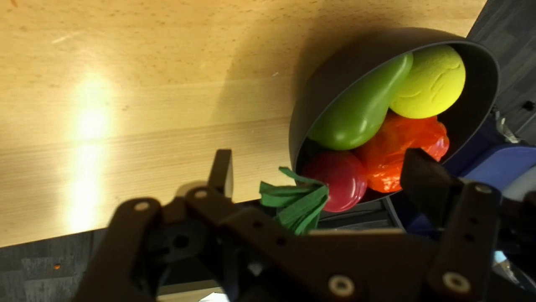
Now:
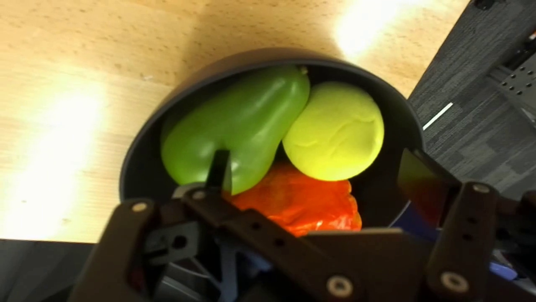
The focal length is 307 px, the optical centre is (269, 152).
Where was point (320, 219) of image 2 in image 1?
[424, 145]
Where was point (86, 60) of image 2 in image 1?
[235, 74]
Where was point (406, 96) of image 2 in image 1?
[466, 33]
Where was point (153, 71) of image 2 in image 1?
[279, 69]
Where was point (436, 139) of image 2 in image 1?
hidden
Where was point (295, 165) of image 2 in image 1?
[397, 112]
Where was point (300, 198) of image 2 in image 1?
[408, 134]
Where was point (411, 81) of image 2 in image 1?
[470, 20]
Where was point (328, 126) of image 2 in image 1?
[428, 79]
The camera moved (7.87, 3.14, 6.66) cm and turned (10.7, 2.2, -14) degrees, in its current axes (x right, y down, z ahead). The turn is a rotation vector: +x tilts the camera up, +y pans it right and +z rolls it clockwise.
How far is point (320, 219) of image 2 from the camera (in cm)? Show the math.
In image 1: (424, 145)
Lens distortion: small
Without the rotation = (424, 145) rotated by (-10.7, -2.2, 14) degrees = (403, 239)
Shift in x = 403 - 320 = 83 px
Pixels from centre = 403 - 269 = 134 px
Depth = (focal length * move right - pixels from centre * move ahead) / shift = (307 * 7.87 - 134 * 6.66) / 83 = (2416.09 - 892.44) / 83 = 1523.65 / 83 = 18.4 cm
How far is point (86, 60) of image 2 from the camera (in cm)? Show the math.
In image 1: (235, 74)
Lens distortion: small
Without the rotation = (235, 74) rotated by (-10.7, -2.2, 14) degrees = (237, 125)
Shift in x = 237 - 86 = 151 px
Pixels from centre = 237 - 269 = -32 px
Depth = (focal length * move right - pixels from centre * move ahead) / shift = (307 * 7.87 - (-32) * 6.66) / 151 = (2416.09 - (-213.12)) / 151 = 2629.21 / 151 = 17.4 cm
